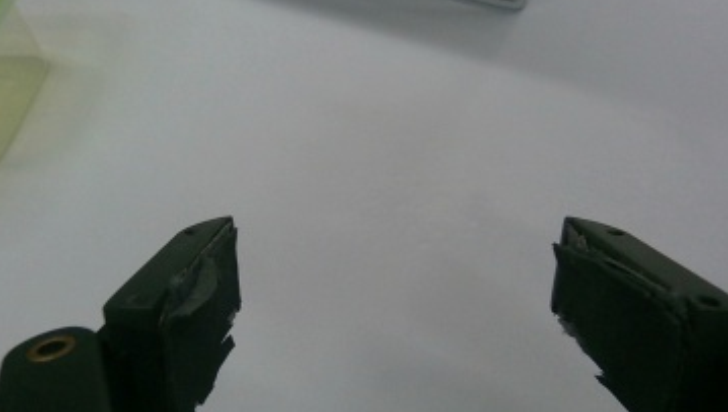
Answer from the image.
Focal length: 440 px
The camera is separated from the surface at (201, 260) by 8 cm.
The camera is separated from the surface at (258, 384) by 16 cm.
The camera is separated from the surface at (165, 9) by 27 cm.
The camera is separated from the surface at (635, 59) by 22 cm.
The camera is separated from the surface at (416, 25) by 24 cm.
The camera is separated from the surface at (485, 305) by 17 cm.
